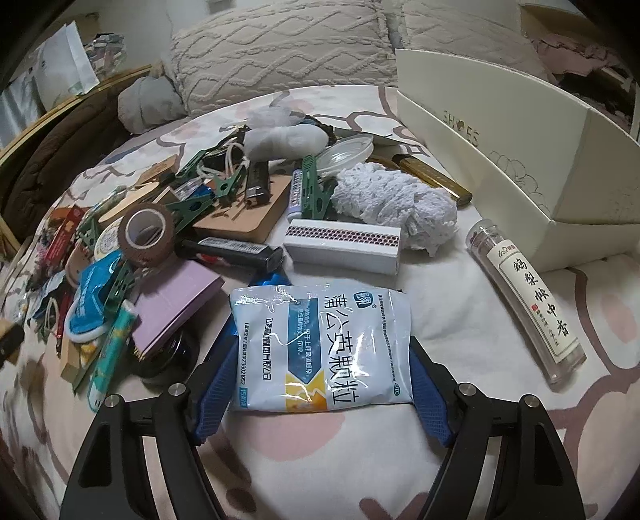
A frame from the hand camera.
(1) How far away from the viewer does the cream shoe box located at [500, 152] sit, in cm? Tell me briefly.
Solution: Estimated at 11.6 centimeters.
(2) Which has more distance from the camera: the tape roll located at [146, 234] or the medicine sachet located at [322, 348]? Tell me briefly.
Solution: The tape roll is deeper.
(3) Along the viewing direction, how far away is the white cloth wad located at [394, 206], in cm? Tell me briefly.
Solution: Estimated at 12.4 centimeters.
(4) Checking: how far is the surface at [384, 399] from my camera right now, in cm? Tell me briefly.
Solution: 8.9 centimeters.
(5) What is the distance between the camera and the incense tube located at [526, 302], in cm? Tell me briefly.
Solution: The incense tube located at [526, 302] sits about 9.4 centimeters away.
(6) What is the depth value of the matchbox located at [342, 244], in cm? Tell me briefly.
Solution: Roughly 12.6 centimeters from the viewpoint.
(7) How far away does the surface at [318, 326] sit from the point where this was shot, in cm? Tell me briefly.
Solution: It's 10.5 centimeters away.
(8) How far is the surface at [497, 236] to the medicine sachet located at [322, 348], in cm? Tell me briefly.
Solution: Roughly 11.9 centimeters in a straight line.
